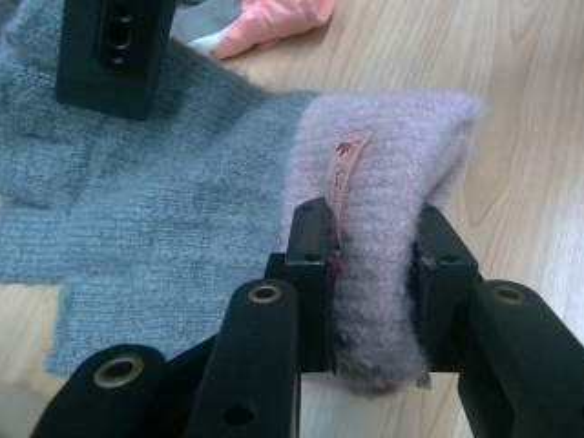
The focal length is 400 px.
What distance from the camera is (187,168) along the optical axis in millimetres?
125

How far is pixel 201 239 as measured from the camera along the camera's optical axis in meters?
0.112

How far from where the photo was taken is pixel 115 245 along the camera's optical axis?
111 millimetres

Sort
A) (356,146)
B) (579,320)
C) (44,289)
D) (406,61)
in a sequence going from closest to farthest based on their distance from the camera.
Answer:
1. (356,146)
2. (579,320)
3. (406,61)
4. (44,289)

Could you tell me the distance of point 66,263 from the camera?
0.114 metres

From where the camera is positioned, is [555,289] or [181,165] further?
[555,289]

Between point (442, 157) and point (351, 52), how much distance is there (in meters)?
0.221

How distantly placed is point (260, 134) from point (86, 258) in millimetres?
63

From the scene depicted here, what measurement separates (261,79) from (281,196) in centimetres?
22.5

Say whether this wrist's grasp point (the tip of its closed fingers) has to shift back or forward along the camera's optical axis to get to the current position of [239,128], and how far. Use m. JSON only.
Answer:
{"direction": "forward", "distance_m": 0.023}

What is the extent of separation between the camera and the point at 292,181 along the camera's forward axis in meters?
0.118

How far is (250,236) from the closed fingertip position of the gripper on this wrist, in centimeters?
3.1

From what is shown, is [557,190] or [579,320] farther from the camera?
[557,190]

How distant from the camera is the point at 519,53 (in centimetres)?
23.4

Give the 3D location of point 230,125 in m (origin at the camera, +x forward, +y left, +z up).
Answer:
(0.135, 0.020, 0.032)

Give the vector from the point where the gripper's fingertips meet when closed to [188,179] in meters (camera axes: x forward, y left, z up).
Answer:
(0.009, 0.050, 0.019)

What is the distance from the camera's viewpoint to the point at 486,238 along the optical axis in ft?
0.651

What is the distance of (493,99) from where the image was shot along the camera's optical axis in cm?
22.8

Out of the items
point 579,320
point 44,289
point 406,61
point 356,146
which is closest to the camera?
point 356,146

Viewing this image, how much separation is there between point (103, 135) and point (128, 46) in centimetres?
3.9

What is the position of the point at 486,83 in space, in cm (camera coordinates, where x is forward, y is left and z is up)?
(23.5, -12.0, 8.4)

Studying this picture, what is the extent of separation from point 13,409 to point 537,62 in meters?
0.359

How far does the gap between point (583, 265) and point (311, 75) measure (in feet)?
0.716

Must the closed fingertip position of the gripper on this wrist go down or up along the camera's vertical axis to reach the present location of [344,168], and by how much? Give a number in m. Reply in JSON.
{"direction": "up", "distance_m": 0.020}

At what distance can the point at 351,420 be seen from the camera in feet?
0.628

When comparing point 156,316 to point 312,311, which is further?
point 156,316

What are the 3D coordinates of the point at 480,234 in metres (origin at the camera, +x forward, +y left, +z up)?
(0.200, -0.099, -0.008)
